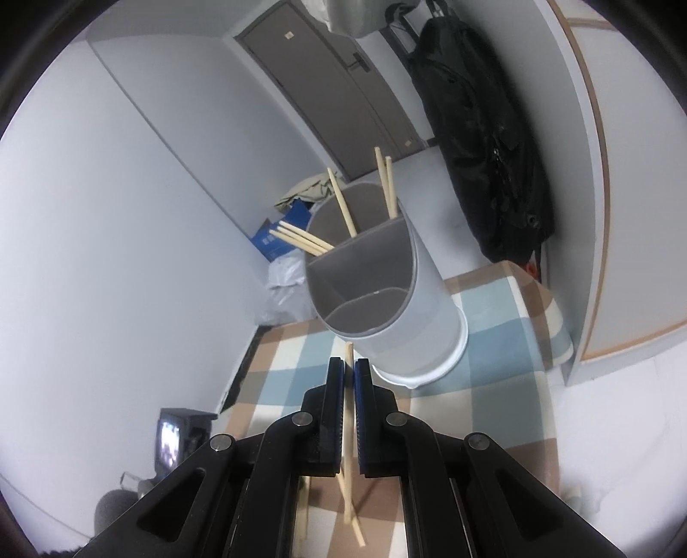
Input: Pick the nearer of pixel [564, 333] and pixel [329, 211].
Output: Pixel [329, 211].
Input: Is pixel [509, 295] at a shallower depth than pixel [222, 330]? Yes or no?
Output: Yes
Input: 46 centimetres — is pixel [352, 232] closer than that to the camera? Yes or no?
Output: Yes
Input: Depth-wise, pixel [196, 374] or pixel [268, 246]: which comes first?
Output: Should be pixel [196, 374].
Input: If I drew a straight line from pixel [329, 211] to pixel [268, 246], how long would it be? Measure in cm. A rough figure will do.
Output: Somewhere around 115 centimetres.
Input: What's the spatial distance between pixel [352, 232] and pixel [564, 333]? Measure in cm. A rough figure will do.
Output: 40 centimetres
